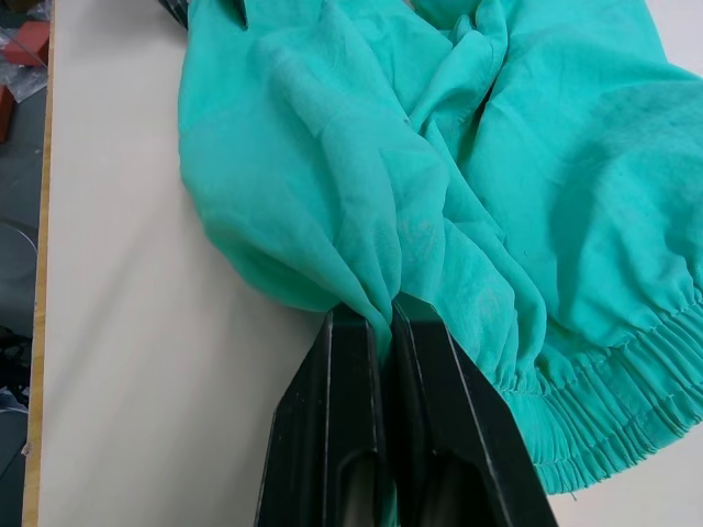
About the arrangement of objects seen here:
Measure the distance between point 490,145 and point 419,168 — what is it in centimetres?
5.8

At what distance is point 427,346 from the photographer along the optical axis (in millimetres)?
69

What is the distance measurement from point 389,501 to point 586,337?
79 mm

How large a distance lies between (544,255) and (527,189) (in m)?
0.027

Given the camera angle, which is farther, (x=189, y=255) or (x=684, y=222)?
(x=189, y=255)

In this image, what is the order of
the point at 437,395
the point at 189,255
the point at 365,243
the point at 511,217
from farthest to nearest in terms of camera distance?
1. the point at 189,255
2. the point at 511,217
3. the point at 365,243
4. the point at 437,395

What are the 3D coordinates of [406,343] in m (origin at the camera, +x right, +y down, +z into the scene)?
(0.009, 0.014, 0.070)

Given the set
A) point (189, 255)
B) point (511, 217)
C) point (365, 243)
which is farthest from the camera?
point (189, 255)

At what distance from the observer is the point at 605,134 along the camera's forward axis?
0.148 metres

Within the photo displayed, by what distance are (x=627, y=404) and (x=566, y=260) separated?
41 mm

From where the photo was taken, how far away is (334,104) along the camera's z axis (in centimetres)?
12.1

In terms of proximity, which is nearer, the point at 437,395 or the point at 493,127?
the point at 437,395

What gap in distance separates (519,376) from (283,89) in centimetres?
11.4

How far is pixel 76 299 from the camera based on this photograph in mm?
189

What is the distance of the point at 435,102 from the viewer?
0.156 meters

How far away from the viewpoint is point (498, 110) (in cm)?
15.9

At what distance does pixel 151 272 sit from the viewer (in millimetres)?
194

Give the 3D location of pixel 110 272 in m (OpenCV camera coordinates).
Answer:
(-0.111, 0.006, 0.194)

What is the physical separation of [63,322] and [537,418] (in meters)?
0.191

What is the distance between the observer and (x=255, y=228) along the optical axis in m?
0.104

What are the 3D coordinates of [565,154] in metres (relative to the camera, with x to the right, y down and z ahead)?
(0.077, -0.038, 0.153)

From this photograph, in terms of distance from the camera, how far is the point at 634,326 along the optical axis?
0.358ft
